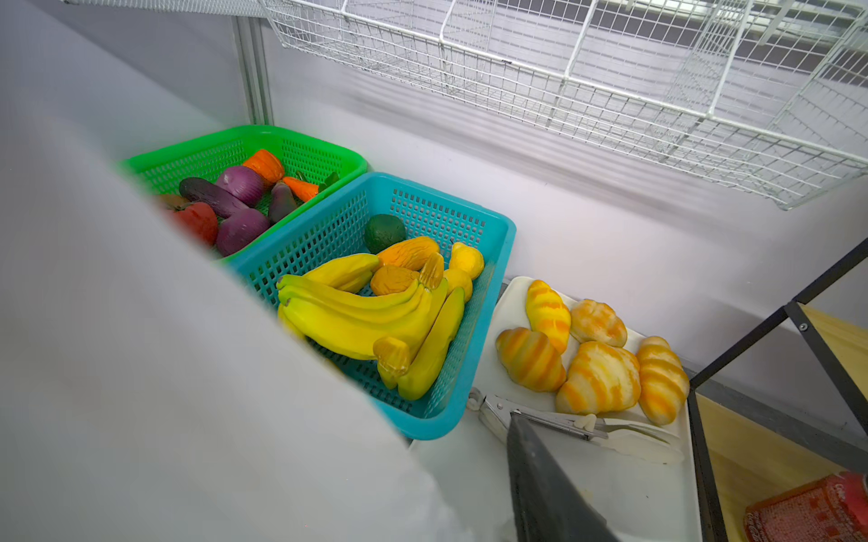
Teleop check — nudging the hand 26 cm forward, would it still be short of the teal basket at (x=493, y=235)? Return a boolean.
true
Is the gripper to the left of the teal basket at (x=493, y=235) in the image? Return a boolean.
true
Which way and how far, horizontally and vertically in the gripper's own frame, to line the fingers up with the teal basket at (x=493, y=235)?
right: 9.3 cm and down: 9.8 cm
